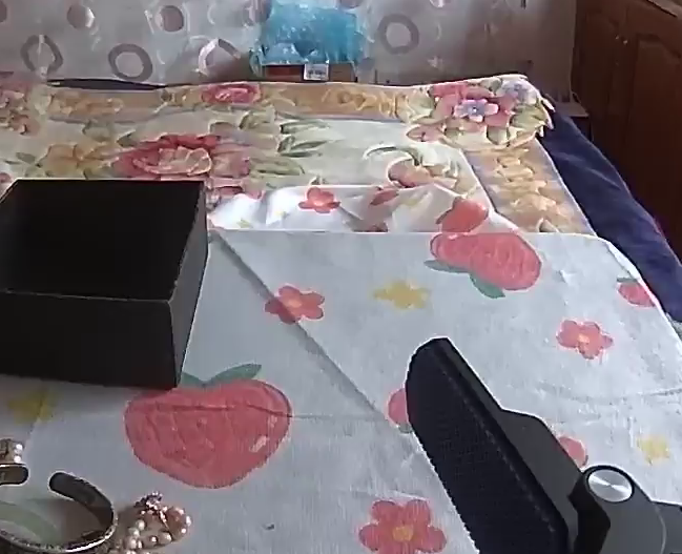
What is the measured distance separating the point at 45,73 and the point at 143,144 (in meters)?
1.114

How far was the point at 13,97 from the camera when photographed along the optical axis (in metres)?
1.332

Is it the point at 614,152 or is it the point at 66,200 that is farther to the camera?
the point at 614,152

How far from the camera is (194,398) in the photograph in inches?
12.39

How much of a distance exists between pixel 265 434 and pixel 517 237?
246 mm

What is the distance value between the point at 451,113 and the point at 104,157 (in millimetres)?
748

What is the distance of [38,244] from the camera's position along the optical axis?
39.0 cm

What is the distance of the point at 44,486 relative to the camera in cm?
25.6

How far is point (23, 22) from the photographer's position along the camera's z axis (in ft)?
6.331

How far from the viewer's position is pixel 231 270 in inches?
16.14

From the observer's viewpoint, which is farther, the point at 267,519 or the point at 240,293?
the point at 240,293

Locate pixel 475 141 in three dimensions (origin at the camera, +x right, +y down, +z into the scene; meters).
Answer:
(0.285, -0.265, 1.303)

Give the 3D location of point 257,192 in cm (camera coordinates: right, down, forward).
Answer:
(-13.8, -14.0, 106.6)

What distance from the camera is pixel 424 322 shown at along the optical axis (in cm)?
37.5

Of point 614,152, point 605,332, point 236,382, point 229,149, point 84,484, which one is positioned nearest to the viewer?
point 84,484

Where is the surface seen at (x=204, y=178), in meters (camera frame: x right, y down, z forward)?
(-0.244, -0.177, 1.134)

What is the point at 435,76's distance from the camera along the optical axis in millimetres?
2154

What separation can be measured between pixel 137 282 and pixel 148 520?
0.179 metres

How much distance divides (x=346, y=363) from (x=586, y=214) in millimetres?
845

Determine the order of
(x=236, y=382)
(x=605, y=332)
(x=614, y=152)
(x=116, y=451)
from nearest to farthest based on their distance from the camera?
(x=116, y=451) → (x=236, y=382) → (x=605, y=332) → (x=614, y=152)

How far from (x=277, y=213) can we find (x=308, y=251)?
23.13 inches

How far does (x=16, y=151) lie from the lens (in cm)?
114.2
